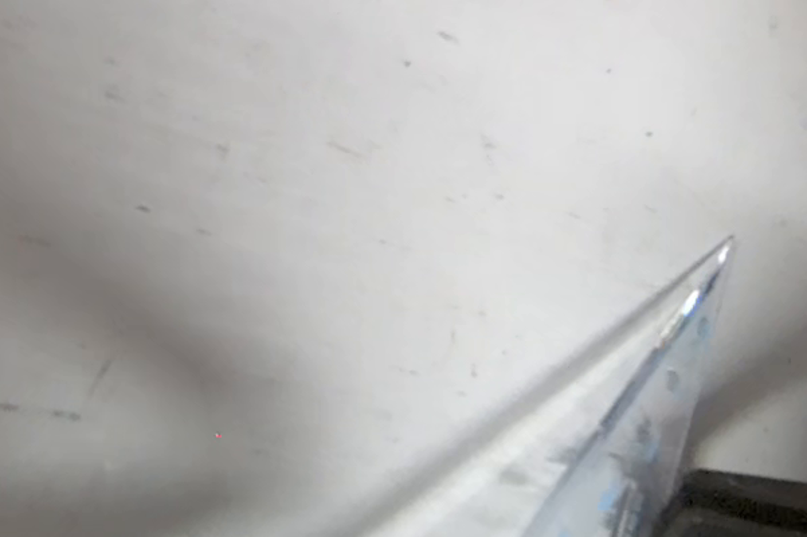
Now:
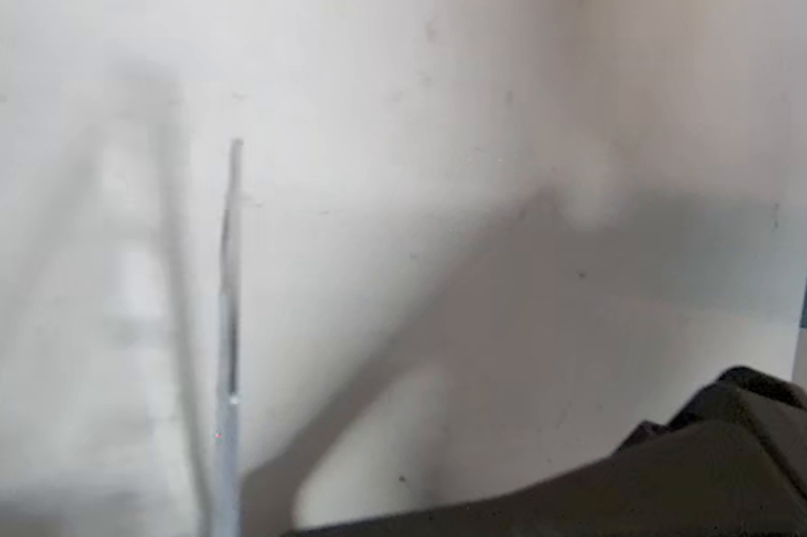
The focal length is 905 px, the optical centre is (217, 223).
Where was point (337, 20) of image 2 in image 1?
[735, 157]
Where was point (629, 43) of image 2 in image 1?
out of view
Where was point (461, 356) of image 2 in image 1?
out of view
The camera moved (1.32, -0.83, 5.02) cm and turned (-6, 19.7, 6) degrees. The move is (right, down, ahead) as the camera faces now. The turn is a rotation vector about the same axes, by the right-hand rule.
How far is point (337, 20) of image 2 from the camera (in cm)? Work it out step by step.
Same point in image 1: (735, 157)
Lens distortion: small, but non-square pixels can throw off triangulation
Depth ≈ 12.2 cm
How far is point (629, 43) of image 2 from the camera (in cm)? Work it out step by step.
Same point in image 1: out of view, so can't triangulate
Depth ≈ 23.0 cm
